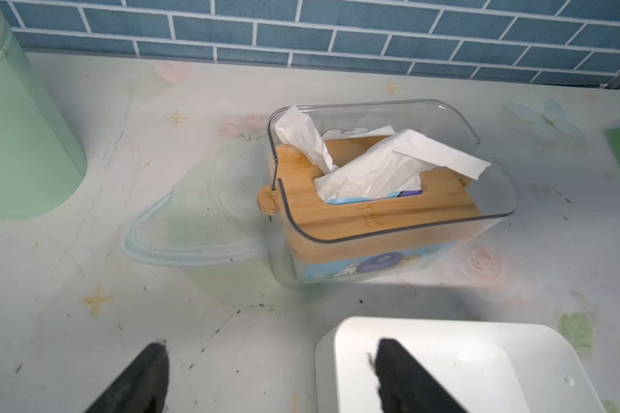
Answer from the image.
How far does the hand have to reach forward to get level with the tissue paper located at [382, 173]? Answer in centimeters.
14.0 centimeters
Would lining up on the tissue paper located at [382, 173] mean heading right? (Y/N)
Y
